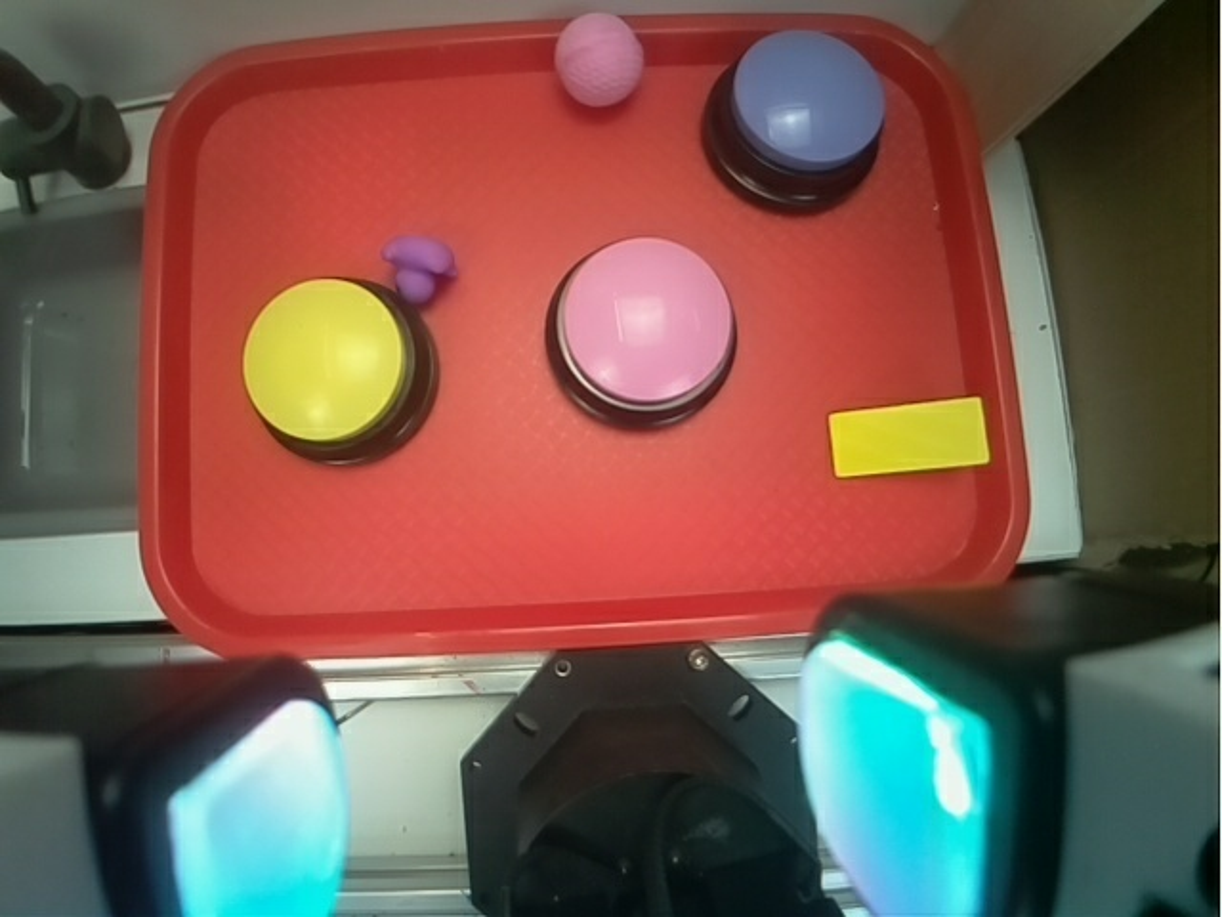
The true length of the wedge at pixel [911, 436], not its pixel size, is 6.7 centimeters.
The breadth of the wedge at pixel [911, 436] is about 3.1 centimeters.
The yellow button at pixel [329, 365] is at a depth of 26.2 centimeters.
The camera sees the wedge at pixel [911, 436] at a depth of 28.4 centimeters.
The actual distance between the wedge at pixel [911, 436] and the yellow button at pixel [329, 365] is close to 25.9 centimeters.
